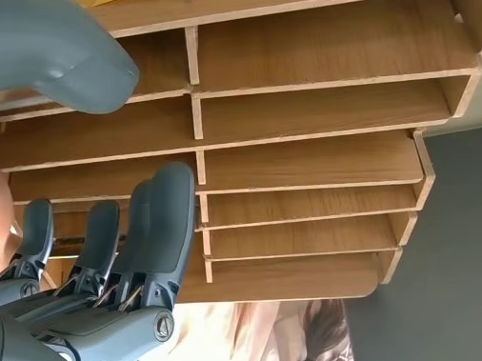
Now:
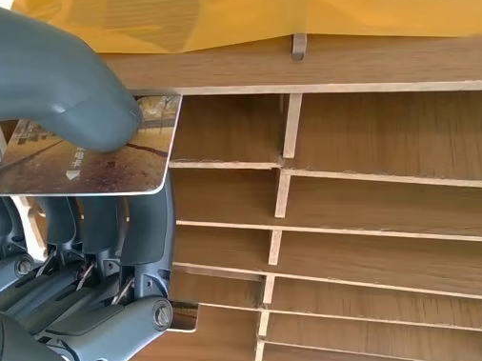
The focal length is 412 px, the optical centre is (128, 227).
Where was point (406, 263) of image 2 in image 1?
[308, 166]
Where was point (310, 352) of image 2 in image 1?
[252, 267]
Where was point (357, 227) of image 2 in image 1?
[261, 136]
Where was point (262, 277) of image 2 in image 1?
[197, 199]
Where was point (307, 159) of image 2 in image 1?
[210, 84]
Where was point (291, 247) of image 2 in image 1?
[215, 167]
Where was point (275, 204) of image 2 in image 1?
[193, 127]
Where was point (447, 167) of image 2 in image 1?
[315, 73]
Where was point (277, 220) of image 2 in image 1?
[198, 142]
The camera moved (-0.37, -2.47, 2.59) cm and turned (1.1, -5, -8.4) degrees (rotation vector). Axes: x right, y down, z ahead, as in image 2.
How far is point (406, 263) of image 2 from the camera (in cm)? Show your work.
In image 1: (308, 166)
Lens distortion: small
Without the rotation = (308, 166) rotated by (-1.1, 5, 8.4) degrees = (359, 202)
Parallax in y = 202 − 263 = -61 px
Pixels from centre = 202 − 227 = -25 px
Depth = (focal length × move down − pixels from centre × move ahead) / parallax = (412 × (-2.47) − (-25) × 2.59) / (-61) = (-1017.64 − (-64.75)) / (-61) = -952.89 / (-61) = 15.6 cm
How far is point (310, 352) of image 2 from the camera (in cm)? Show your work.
In image 1: (252, 267)
Lens distortion: small
Without the rotation = (252, 267) rotated by (-1.1, 5, 8.4) degrees = (285, 297)
Parallax in y = 297 − 352 = -55 px
Pixels from centre = 297 − 227 = 70 px
Depth = (focal length × move down − pixels from centre × move ahead) / parallax = (412 × (-2.47) − 70 × 2.59) / (-55) = (-1017.64 − 181.3) / (-55) = -1198.94 / (-55) = 21.8 cm
